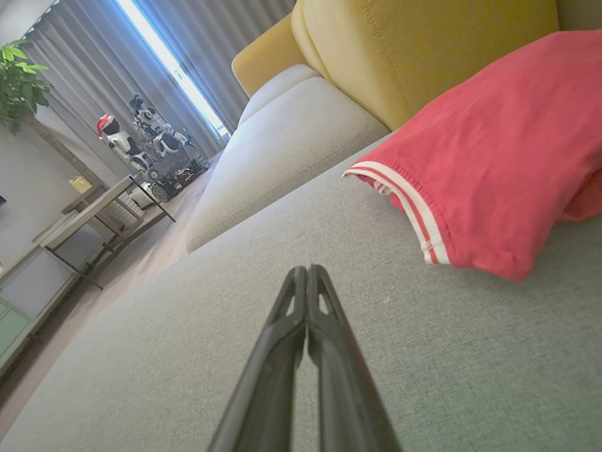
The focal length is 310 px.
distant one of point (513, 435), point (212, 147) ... Point (212, 147)
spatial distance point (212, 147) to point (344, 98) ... 3.30 m
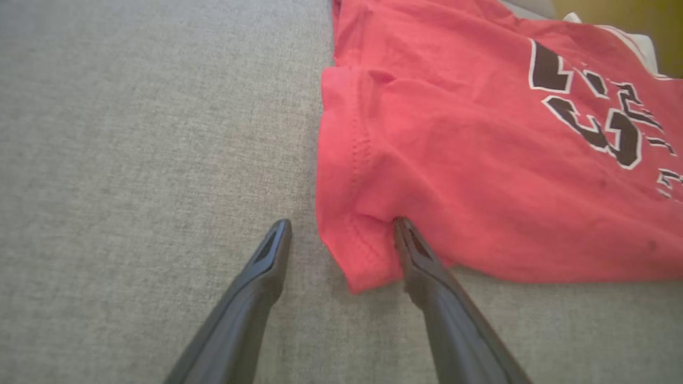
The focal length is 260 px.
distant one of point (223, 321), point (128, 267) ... Point (128, 267)
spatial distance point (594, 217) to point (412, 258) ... 0.10 m
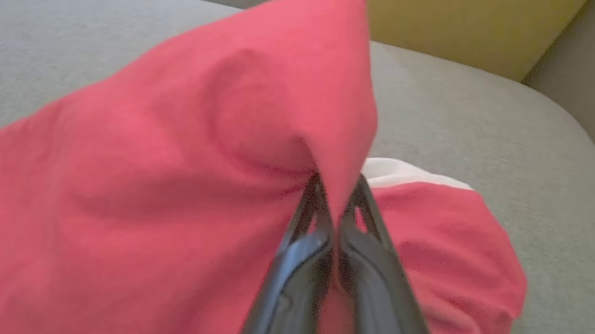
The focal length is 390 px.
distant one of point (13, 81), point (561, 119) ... Point (561, 119)
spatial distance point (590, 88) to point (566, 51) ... 0.07 m
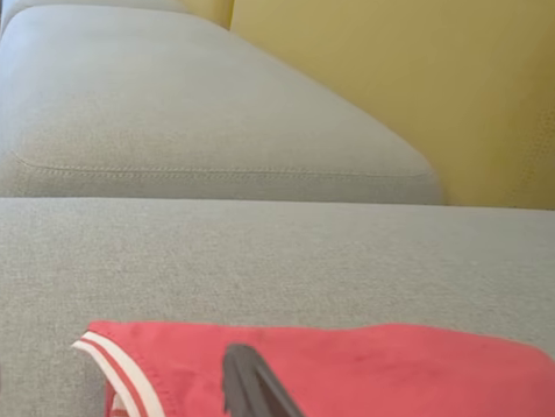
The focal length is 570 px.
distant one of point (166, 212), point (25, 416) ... Point (166, 212)
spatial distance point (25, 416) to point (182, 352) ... 0.07 m
